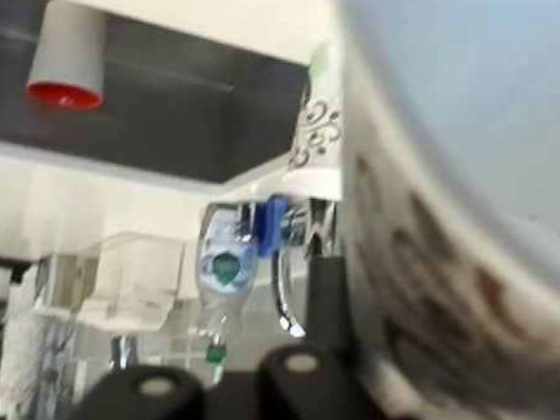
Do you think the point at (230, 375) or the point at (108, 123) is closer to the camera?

The point at (230, 375)

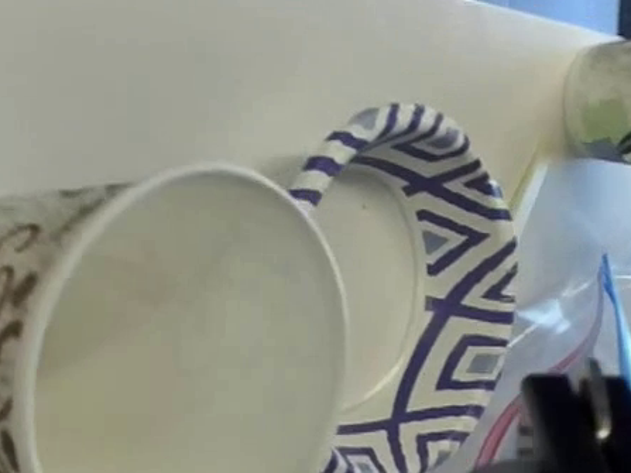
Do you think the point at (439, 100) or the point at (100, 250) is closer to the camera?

The point at (100, 250)

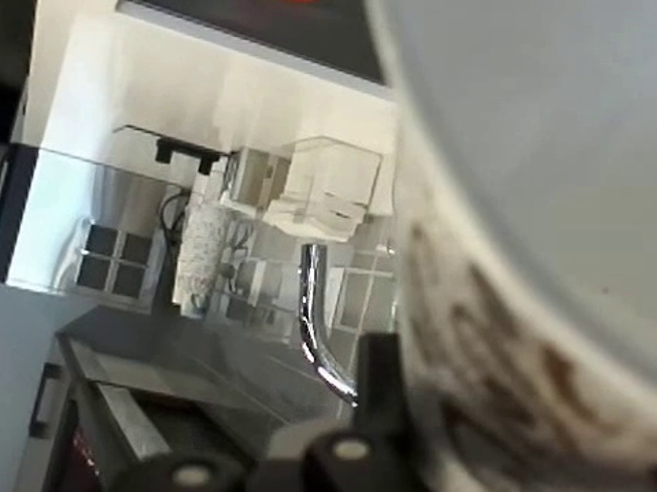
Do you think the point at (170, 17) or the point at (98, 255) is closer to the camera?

The point at (170, 17)

